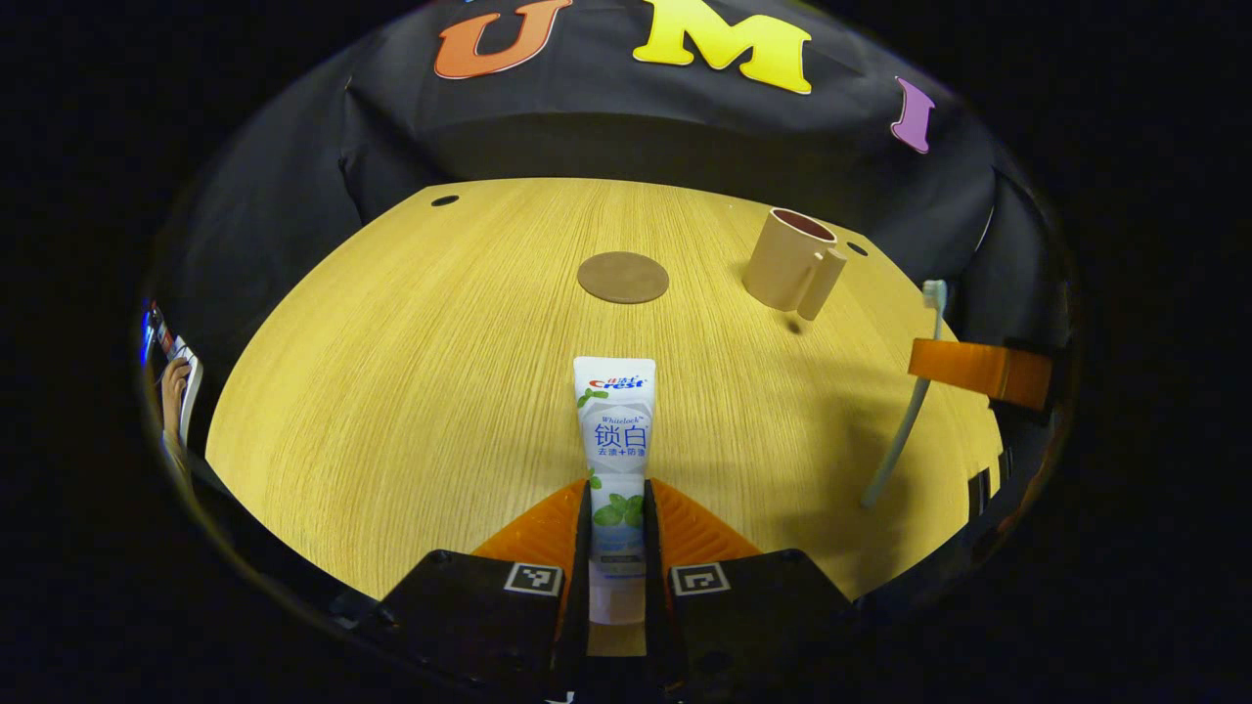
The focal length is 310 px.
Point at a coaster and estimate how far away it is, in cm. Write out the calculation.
Location: (624, 277)
Edge pixels: (577, 277), (668, 277)
Size in pixels = 668 - 577 = 91 px
Physical size ≈ 8.5 cm
Distance from the camera = focal length * physical size / size in pixels = 310 * 8.5 / 91 = 29.0 cm
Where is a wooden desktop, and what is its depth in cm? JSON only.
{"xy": [411, 372], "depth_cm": 18.9}
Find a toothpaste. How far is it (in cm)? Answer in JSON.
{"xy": [615, 445], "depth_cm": 13.0}
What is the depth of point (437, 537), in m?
0.119
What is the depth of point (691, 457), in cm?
17.1
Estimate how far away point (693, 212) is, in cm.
41.9
